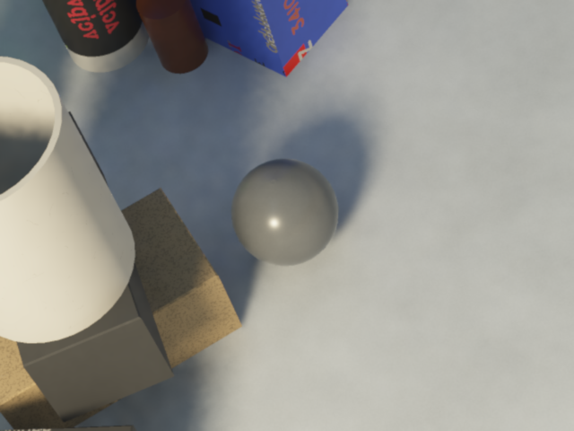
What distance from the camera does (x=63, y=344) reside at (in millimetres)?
731

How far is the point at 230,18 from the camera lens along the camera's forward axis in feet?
3.022

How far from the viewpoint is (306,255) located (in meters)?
0.835

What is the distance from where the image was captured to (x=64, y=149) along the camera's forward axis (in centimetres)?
66.6

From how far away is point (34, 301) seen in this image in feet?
2.313

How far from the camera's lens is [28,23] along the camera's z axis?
1.004 m

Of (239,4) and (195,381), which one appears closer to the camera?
(195,381)

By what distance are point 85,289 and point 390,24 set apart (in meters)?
0.307

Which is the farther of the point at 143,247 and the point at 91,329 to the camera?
the point at 143,247

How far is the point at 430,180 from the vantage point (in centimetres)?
87.4

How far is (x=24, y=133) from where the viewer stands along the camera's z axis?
734 mm

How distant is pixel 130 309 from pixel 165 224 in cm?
10.3

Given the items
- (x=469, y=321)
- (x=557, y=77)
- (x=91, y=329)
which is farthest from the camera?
(x=557, y=77)

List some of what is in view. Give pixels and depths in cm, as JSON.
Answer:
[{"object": "cylinder", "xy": [174, 33], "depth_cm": 92.5}]

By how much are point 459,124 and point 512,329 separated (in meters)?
0.134

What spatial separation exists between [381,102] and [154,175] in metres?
0.136

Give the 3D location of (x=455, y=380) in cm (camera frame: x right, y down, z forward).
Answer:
(8.4, 8.2, 80.4)

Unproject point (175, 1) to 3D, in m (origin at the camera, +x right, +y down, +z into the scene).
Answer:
(-0.064, -0.122, 0.918)
